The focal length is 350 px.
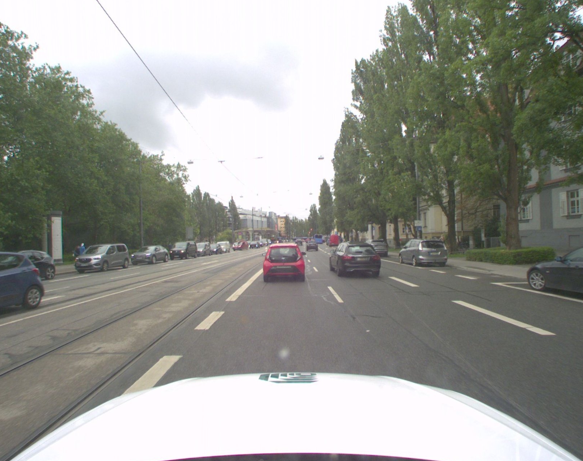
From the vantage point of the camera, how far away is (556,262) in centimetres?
969

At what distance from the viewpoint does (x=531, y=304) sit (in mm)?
8288

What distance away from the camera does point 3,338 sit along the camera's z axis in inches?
220

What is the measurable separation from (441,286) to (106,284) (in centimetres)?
1261

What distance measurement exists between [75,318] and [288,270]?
23.5 feet

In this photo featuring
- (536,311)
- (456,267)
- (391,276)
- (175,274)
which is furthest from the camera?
(456,267)

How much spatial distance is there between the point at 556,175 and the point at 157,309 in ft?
99.3

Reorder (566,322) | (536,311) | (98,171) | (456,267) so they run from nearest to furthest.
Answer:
1. (566,322)
2. (536,311)
3. (456,267)
4. (98,171)

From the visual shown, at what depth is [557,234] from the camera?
1058 inches

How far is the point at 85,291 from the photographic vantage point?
459 inches

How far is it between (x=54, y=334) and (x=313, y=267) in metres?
15.4

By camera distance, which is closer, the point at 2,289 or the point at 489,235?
the point at 2,289

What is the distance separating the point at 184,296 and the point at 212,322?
370 cm

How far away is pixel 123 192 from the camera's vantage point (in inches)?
1529

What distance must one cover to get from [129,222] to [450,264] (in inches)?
1361

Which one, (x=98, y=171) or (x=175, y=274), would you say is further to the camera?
(x=98, y=171)

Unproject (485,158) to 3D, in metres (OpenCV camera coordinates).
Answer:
(10.40, -3.82, 19.26)

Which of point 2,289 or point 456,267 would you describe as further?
point 456,267

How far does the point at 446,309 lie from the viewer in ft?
25.4

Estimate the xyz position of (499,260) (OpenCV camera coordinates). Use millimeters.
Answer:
(11382, 1623, 19517)

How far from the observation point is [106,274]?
64.6 ft

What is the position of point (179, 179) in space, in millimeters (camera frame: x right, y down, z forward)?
(-23525, -10384, 72983)

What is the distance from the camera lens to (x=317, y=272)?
17251 millimetres
